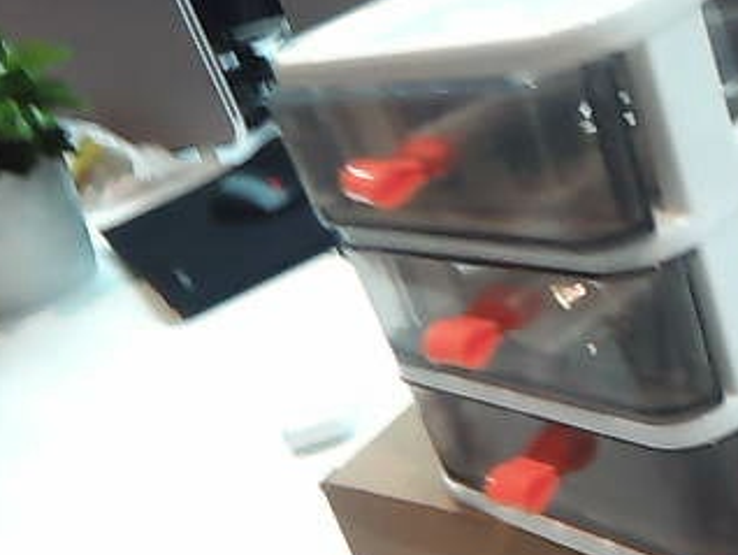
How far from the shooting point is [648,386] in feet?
0.842

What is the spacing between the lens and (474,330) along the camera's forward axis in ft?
0.915

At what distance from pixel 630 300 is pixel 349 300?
553mm

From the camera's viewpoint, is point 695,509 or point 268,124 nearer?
point 695,509

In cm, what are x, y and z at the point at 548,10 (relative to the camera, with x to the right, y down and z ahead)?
(4.1, -6.1, 23.6)

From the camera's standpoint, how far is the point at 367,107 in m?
0.274

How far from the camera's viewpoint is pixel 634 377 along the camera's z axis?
259 millimetres

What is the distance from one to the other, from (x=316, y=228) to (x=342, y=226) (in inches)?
24.20

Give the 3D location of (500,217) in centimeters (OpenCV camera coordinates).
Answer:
(3.3, -1.5, 26.2)

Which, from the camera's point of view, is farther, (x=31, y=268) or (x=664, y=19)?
(x=31, y=268)

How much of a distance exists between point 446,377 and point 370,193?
0.251 feet

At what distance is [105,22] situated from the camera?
4.572 feet

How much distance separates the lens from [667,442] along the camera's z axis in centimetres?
25.7

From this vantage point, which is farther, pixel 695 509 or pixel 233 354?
pixel 233 354

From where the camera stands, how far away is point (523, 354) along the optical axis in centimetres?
28.7

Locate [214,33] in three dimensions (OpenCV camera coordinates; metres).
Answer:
(-0.215, -0.344, 1.528)

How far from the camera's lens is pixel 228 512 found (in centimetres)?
58.7

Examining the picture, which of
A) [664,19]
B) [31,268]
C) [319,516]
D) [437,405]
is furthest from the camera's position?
[31,268]

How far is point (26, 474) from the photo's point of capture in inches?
28.68

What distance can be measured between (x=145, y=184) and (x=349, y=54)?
3.681 ft

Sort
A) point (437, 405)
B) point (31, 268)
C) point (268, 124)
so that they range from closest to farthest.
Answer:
point (437, 405)
point (31, 268)
point (268, 124)

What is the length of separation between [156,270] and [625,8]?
78.9 centimetres

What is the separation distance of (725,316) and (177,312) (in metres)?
0.699
